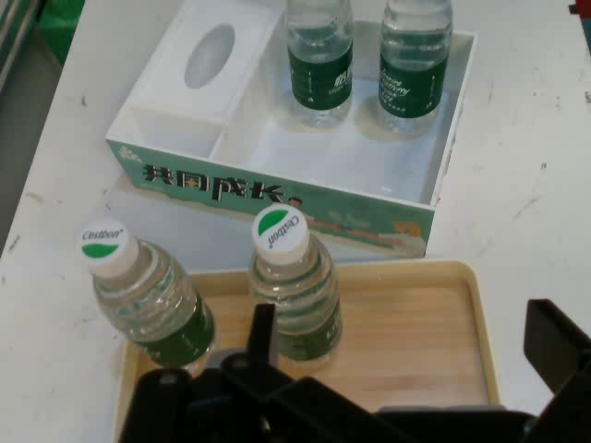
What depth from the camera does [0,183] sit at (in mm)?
789

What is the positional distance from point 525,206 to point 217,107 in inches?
11.78

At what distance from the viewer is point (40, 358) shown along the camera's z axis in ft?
1.641

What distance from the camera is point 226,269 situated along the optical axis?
1.647 ft

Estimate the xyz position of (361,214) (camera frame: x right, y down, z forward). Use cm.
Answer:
(5.6, -0.6, 48.1)

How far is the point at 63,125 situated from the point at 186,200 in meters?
0.189

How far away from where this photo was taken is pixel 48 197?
1.933ft

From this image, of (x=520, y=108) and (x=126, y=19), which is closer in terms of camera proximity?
(x=520, y=108)

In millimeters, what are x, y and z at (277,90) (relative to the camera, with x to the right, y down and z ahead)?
(-20, -142, 609)

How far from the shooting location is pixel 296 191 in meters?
0.483

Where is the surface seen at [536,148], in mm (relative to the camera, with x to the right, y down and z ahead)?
(234, -71, 549)

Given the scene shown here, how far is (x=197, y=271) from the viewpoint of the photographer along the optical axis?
502 mm

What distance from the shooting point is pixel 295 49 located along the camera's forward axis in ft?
1.650

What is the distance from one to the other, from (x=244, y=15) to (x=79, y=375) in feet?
1.254

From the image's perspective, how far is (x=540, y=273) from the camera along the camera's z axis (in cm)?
48.6

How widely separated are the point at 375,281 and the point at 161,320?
7.82 inches

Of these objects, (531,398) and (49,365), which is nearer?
(531,398)

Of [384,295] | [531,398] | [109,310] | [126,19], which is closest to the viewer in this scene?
[109,310]

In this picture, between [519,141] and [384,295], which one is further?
[519,141]

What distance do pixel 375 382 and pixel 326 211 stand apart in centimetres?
15.1

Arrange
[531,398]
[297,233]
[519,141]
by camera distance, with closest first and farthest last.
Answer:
[297,233] → [531,398] → [519,141]

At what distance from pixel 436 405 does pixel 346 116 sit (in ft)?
0.984

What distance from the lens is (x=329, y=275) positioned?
0.358m
